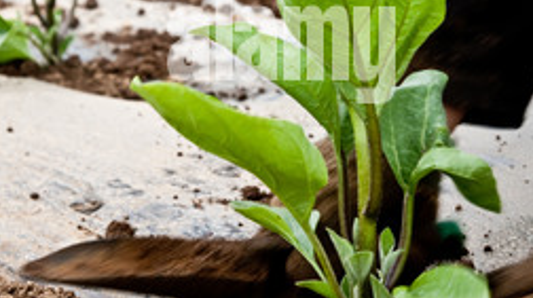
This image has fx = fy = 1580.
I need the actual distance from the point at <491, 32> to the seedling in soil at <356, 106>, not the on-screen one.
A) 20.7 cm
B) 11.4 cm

A

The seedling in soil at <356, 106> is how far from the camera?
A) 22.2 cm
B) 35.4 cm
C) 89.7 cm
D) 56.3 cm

C

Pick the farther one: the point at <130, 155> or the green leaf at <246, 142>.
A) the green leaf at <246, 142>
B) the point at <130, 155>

B

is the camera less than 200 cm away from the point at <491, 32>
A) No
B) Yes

B

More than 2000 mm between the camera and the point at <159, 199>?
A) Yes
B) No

B

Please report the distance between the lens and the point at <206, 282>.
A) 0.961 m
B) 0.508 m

A

